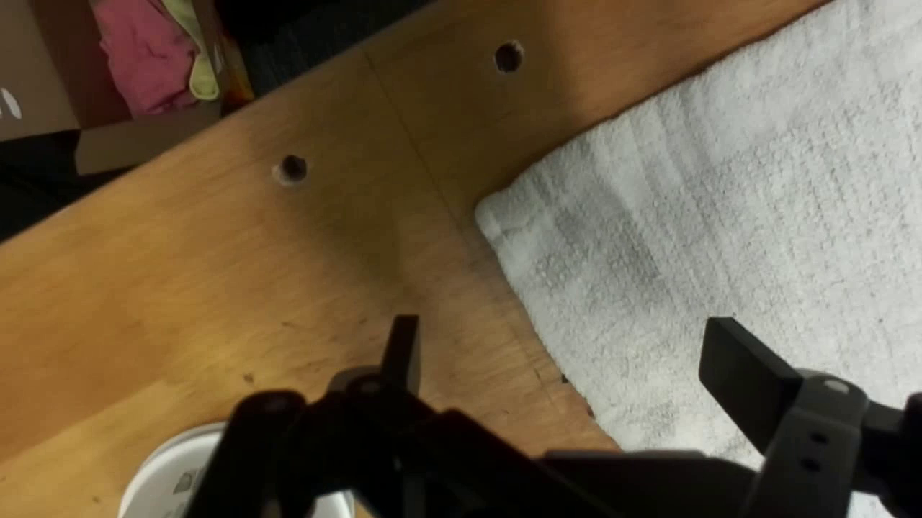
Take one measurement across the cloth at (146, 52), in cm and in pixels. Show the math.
Physical size ≈ 15.6 cm
Opposite edges: (108, 61), (194, 43)
Size in the image = √((194 - 108)² + (61 - 43)²) = 88 px
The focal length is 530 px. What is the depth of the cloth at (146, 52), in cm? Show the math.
Depth = focal length · physical size / size in the image = 530 · 15.6 / 88 = 94.0 cm
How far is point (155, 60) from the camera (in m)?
0.94
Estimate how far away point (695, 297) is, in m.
0.20
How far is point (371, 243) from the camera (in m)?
0.19
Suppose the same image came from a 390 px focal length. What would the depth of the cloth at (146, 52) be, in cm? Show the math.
Depth = focal length · physical size / size in the image = 390 · 15.6 / 88 = 69.1 cm
